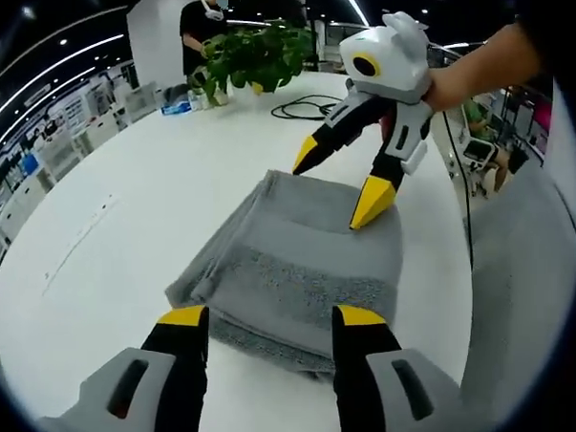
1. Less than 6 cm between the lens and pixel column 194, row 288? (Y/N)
N.
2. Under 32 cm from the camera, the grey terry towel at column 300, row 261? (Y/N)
Y.
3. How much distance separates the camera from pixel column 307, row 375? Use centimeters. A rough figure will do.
13
